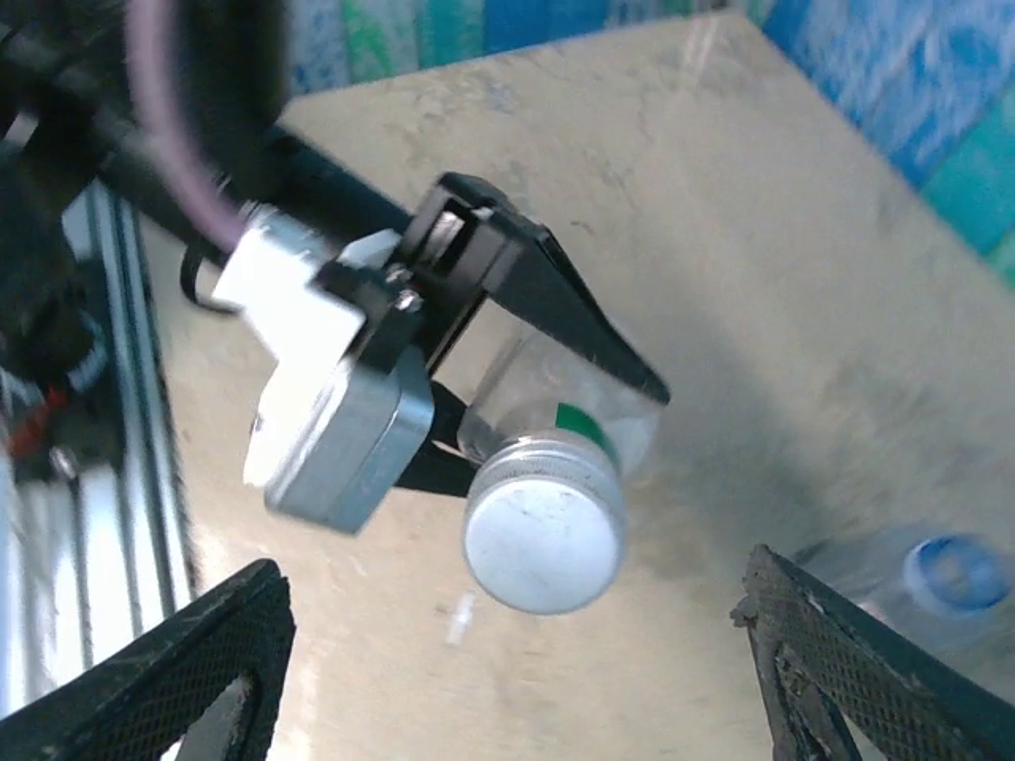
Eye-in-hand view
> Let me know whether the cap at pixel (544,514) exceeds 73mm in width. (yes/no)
no
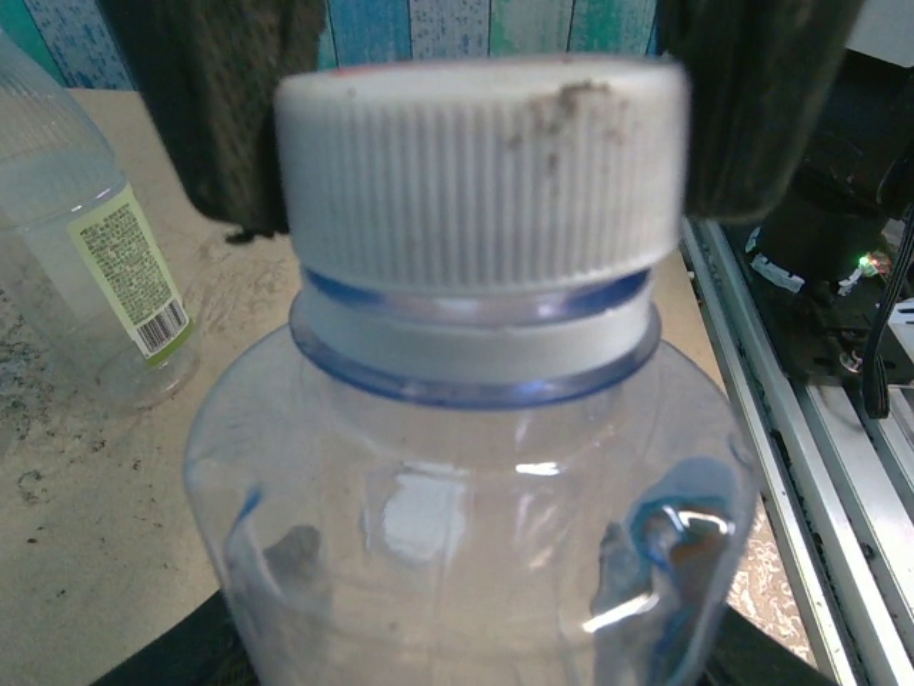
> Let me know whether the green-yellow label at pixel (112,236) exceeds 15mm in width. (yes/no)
yes
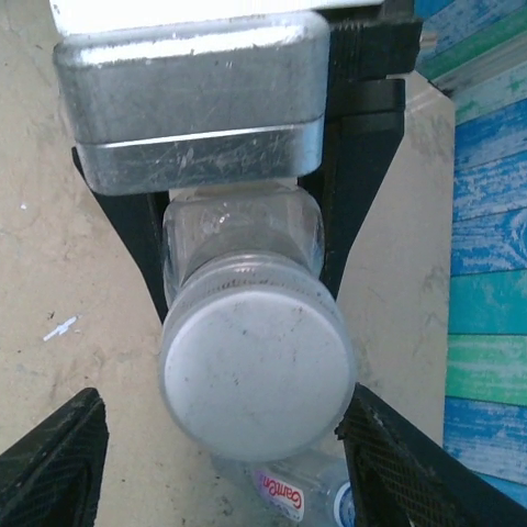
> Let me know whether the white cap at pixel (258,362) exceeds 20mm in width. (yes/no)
yes
